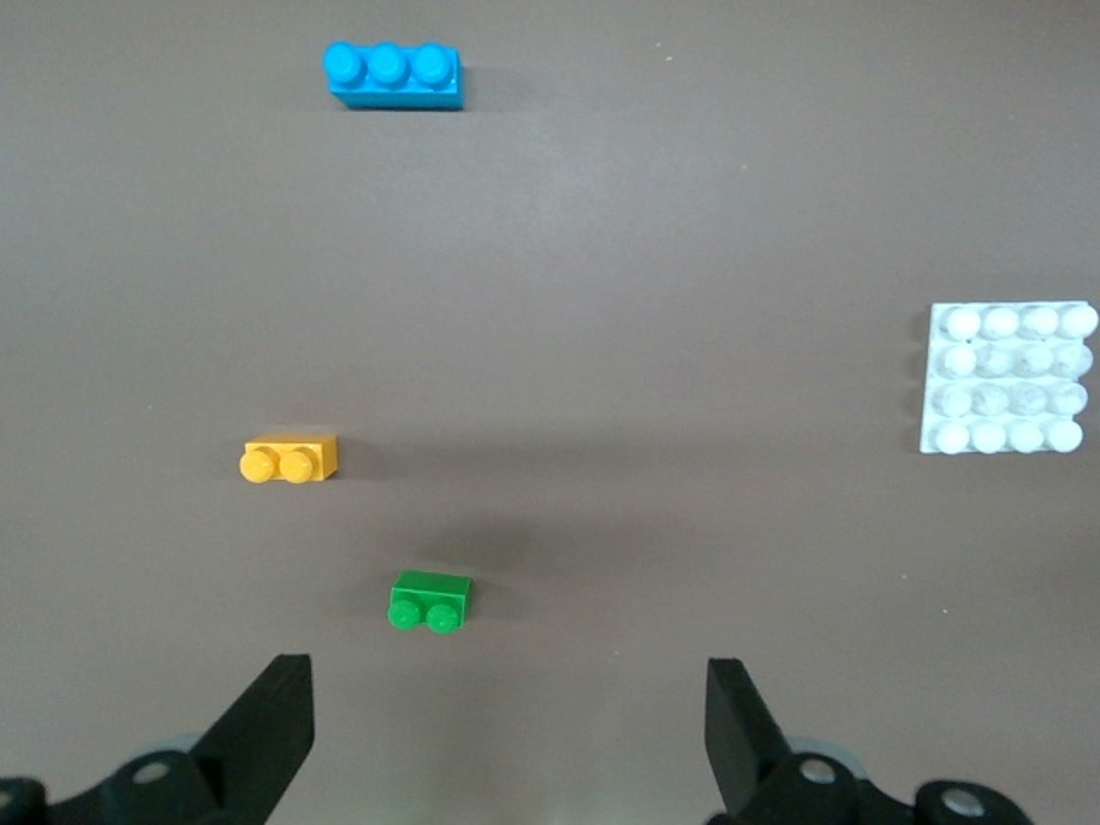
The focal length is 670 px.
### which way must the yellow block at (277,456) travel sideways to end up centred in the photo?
Right.

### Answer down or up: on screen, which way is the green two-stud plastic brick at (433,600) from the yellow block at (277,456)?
Down.

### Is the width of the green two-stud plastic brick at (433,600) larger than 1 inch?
Yes.

